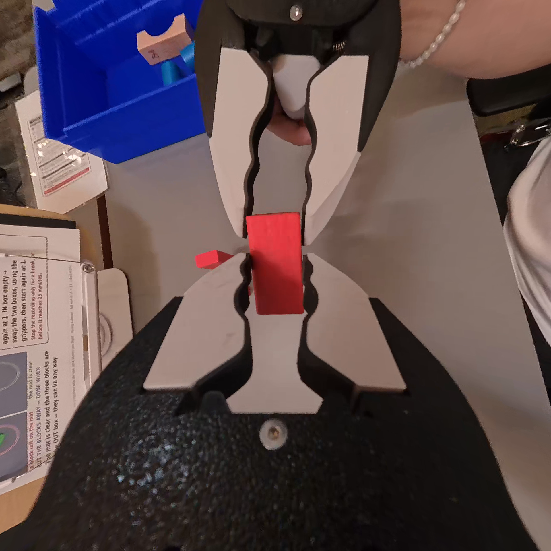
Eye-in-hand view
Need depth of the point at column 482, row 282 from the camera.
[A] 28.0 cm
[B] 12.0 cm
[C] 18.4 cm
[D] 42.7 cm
A
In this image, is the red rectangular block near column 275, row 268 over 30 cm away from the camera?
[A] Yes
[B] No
B
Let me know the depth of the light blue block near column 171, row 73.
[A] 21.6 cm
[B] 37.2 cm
B
